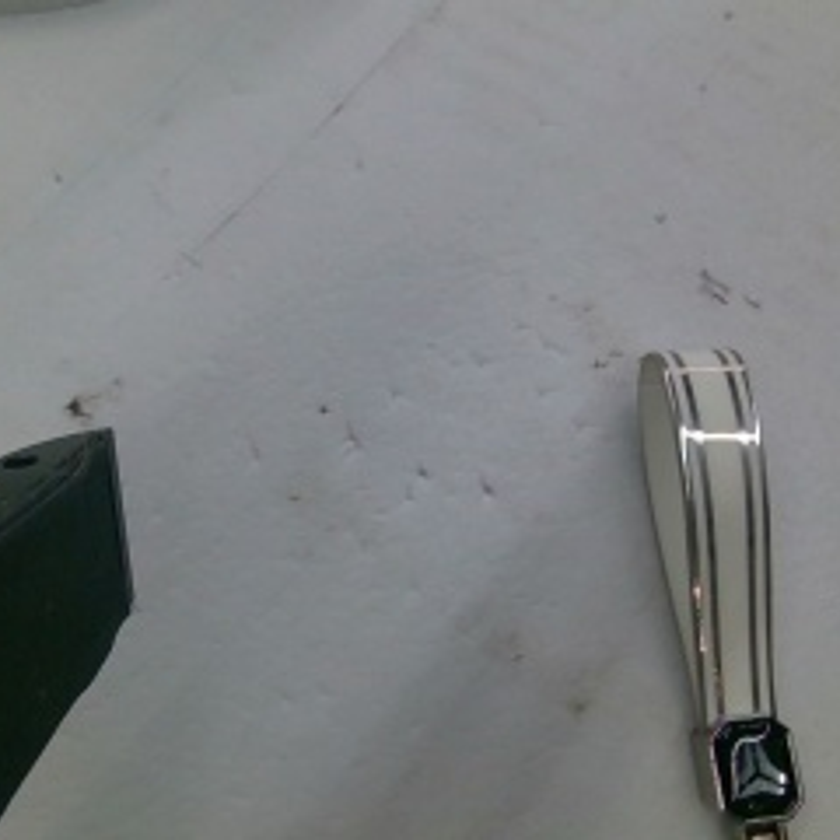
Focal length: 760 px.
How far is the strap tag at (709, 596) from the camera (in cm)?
14.3
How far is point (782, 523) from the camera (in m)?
0.161
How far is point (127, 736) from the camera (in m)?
0.141
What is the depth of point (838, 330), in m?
0.177
